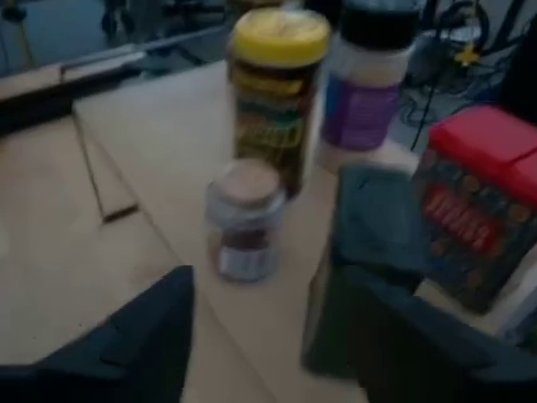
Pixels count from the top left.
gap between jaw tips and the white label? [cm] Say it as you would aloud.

Ten centimetres.

